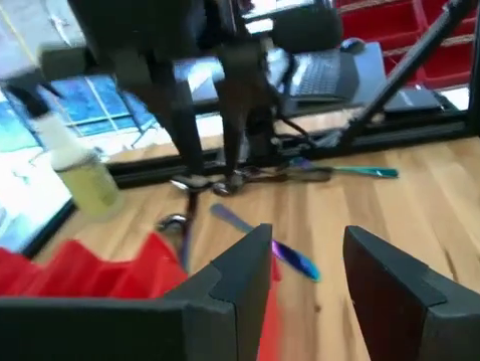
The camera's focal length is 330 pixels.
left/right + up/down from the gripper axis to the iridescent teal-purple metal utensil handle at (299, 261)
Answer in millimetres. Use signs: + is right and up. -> 14, -171
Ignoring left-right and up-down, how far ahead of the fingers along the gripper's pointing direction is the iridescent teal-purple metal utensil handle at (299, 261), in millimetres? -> 248
